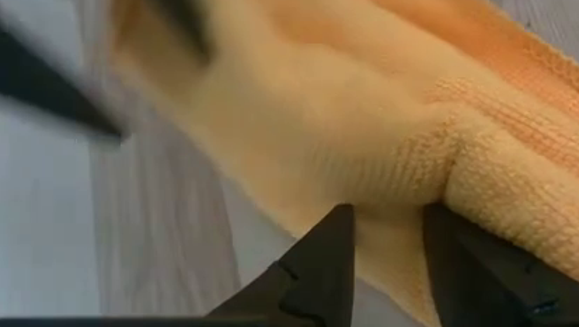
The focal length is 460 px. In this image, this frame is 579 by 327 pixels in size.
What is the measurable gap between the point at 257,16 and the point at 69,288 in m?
0.10

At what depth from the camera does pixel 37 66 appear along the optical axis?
3.98 inches

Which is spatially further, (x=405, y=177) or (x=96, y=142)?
(x=96, y=142)

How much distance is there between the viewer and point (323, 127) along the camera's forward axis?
97 millimetres

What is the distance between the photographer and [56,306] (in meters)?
0.14

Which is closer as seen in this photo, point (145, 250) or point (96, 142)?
point (145, 250)

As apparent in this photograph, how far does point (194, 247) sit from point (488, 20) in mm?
100

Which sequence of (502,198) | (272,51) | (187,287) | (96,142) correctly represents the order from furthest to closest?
(96,142) → (187,287) → (272,51) → (502,198)

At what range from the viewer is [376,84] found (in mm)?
98

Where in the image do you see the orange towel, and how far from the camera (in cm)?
(459, 167), 8.3 cm

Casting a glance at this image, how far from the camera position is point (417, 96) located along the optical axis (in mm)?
94

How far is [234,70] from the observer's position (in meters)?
0.11

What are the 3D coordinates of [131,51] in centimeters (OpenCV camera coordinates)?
(-4.1, -3.0, 12.4)

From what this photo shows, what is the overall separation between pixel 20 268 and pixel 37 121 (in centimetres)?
5.2

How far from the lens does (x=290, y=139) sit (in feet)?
0.34

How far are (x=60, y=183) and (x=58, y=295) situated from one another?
36 millimetres

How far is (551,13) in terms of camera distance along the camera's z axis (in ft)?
0.37

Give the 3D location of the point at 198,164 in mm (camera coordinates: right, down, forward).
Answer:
(-27, 0, 140)
